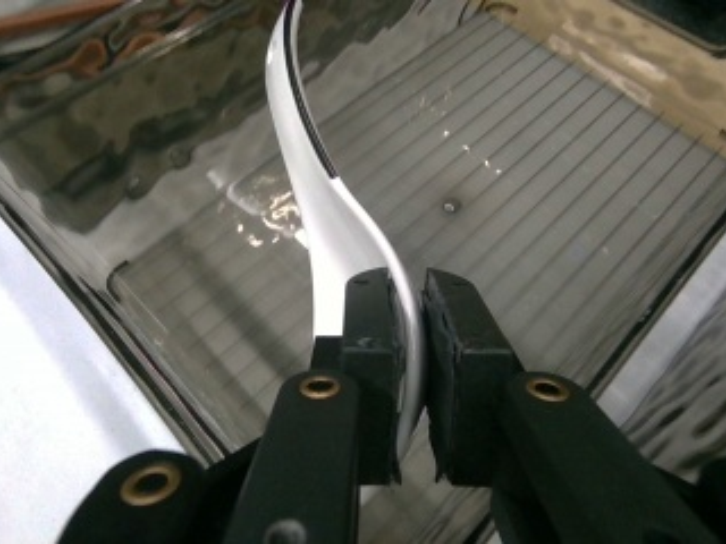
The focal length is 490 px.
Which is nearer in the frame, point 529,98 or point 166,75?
point 166,75

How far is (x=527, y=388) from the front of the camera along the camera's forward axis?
0.227 ft

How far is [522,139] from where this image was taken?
0.759 ft

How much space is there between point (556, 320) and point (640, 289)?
0.122 ft

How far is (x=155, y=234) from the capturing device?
8.03 inches

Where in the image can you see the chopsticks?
[35, 21]

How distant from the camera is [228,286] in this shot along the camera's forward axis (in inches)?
7.65

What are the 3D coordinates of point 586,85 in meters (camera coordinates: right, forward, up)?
(0.113, 0.249, 0.094)

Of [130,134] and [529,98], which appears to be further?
[529,98]

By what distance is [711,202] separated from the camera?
0.214 metres

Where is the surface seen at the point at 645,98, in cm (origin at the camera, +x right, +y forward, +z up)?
(13.8, 24.2, 8.5)

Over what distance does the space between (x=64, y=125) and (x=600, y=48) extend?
0.243 metres

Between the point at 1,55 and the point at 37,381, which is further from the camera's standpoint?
the point at 1,55

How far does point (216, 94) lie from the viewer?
0.201 metres

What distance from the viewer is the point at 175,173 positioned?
0.214 metres

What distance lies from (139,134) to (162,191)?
0.100 ft

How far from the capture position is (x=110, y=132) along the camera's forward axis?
177 millimetres
